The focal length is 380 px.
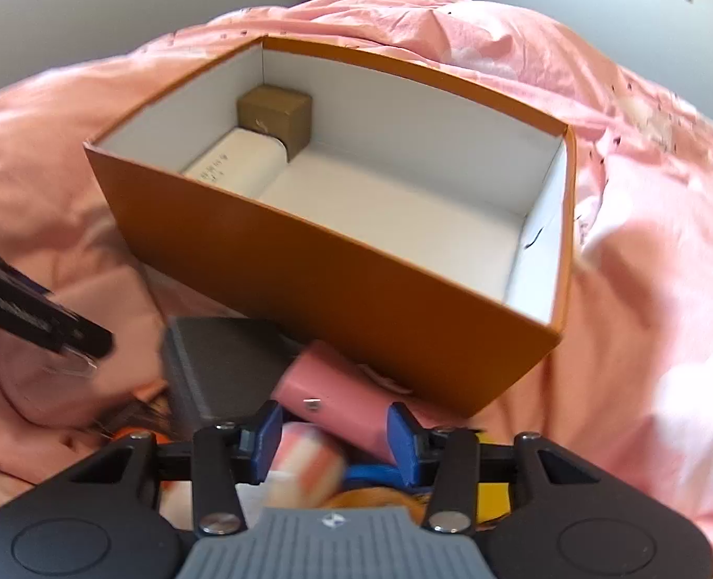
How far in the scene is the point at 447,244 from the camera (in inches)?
12.73

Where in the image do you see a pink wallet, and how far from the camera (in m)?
(337, 398), 0.174 m

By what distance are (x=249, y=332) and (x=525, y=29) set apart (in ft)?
2.127

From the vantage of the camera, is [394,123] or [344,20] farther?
[344,20]

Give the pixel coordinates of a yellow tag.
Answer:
(493, 503)

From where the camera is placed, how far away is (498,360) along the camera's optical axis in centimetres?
18.0

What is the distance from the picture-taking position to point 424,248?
318 mm

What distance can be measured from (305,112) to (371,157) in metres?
0.079

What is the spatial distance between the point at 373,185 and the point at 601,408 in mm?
266

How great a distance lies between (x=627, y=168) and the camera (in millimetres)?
333

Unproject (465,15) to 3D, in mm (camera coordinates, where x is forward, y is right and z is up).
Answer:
(564, 203, 501)

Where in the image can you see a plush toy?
[301, 466]

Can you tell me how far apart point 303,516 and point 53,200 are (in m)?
0.286

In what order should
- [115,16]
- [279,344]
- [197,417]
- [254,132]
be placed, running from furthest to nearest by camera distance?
[115,16]
[254,132]
[279,344]
[197,417]

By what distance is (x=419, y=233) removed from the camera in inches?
12.88

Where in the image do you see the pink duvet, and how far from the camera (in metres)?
[656,278], 0.233 metres

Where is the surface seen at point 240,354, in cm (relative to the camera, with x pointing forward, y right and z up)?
(20.9, -6.5, -3.6)

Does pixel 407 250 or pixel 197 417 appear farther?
pixel 407 250

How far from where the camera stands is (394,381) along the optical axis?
0.793 ft

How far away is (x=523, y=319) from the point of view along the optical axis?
15.2 cm

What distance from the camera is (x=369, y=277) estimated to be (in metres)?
0.176
